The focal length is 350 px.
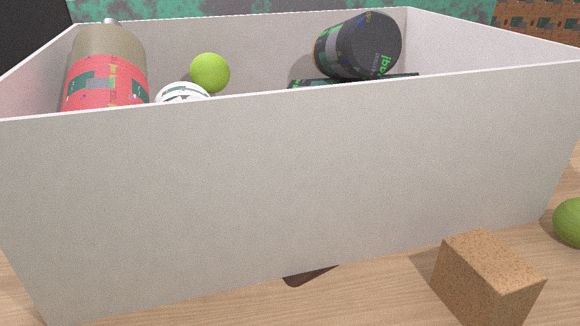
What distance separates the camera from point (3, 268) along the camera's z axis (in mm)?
413

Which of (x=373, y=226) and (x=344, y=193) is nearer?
(x=344, y=193)

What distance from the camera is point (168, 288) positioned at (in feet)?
1.177

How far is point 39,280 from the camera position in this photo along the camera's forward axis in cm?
31.2

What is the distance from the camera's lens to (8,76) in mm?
329

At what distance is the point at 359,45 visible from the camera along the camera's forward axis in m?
0.428

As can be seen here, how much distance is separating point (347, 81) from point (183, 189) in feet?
1.067

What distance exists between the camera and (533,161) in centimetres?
41.2

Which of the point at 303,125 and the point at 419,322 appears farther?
the point at 419,322

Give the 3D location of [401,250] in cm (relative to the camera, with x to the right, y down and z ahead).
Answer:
(13.7, 10.8, 43.0)

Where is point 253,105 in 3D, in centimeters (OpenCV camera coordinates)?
(-3.0, -4.6, 28.3)

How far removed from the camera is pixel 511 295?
0.975ft

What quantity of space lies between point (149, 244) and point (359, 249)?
0.751 ft

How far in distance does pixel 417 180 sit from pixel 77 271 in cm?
34.5

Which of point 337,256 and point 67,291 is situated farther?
point 337,256

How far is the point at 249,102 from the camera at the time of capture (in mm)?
280

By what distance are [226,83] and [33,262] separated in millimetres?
350
